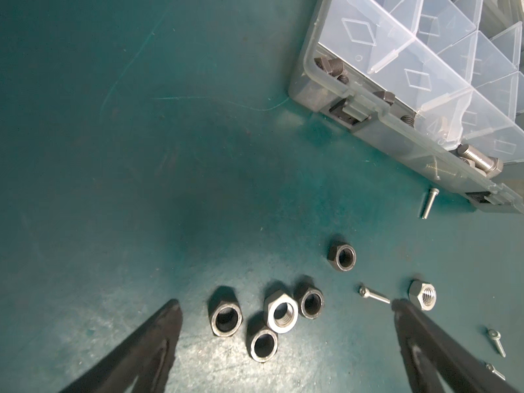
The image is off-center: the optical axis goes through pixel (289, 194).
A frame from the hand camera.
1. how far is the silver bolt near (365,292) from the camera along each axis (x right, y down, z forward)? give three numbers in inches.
[2.8, 3.4, 7.9]
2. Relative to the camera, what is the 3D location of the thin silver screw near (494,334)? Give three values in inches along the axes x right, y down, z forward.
[9.8, 6.3, 10.4]
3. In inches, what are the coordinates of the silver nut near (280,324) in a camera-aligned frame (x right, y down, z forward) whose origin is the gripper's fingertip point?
[-0.1, 1.6, 2.7]
